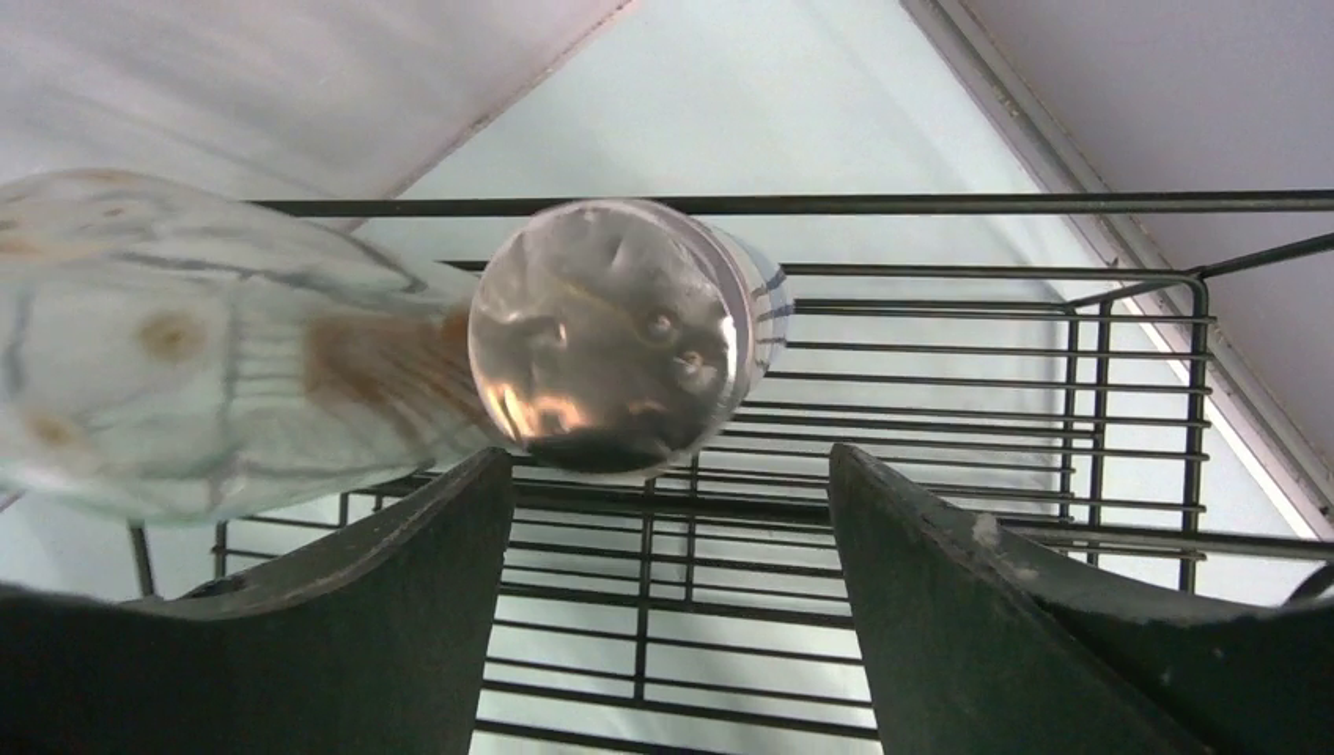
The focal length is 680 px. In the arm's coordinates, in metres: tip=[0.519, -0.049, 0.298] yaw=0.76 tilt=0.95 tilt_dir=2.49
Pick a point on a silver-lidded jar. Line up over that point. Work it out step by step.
Silver-lidded jar: at (614, 331)
Spot straight below the gripper: (670, 458)
Offset right in the image ≈ -0.006 m
Offset up in the image ≈ 0.025 m
Image right, in the arm's axes = (cos(yaw), sin(yaw)) = (cos(0.76), sin(0.76)) = (0.725, 0.689)
Image up, in the arm's axes = (-sin(yaw), cos(yaw)) = (-0.689, 0.725)
Move = offset right × image right + offset up × image up = -0.006 × (0.725, 0.689) + 0.025 × (-0.689, 0.725) = (-0.022, 0.014) m
New position = tip + move = (0.519, -0.049) + (-0.022, 0.014) = (0.497, -0.035) m
Distance to move = √((-0.022)² + 0.014²) = 0.026 m
Already lined up (within 0.02 m)? 0.026 ≥ 0.02, so no
